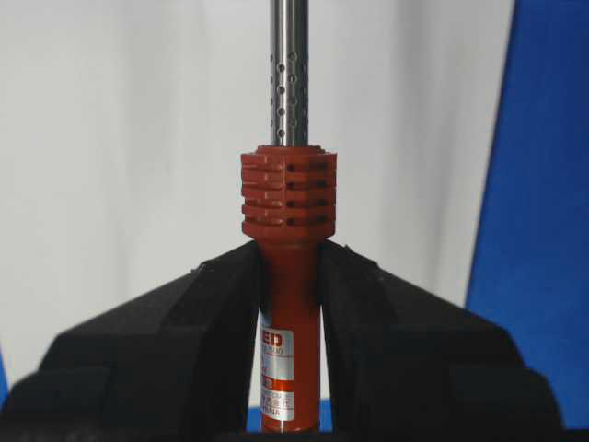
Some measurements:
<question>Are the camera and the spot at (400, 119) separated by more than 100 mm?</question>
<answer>yes</answer>
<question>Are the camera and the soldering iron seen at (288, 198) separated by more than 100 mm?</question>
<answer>yes</answer>
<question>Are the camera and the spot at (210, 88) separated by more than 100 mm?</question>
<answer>yes</answer>
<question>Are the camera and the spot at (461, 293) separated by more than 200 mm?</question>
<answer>yes</answer>
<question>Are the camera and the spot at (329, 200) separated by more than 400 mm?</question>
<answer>no</answer>
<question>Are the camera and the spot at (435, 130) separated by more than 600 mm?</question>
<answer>no</answer>
